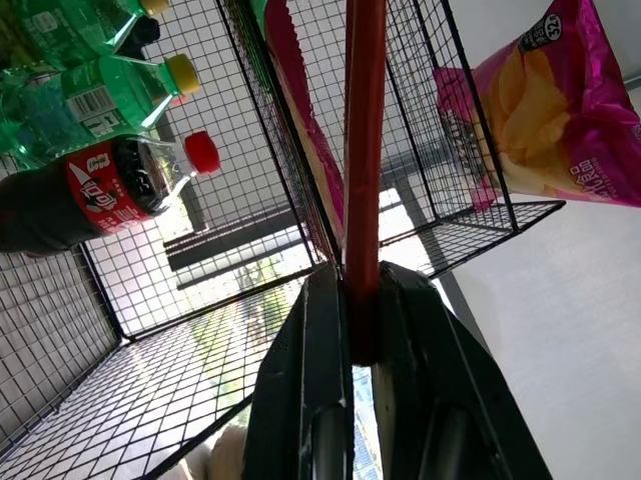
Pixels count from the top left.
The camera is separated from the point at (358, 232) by 3 inches.
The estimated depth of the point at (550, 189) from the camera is 10 inches.
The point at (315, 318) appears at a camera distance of 3 inches.
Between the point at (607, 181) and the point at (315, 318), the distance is 9 inches.
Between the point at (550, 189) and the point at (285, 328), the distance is 10 inches.
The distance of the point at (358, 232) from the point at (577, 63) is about 9 inches.
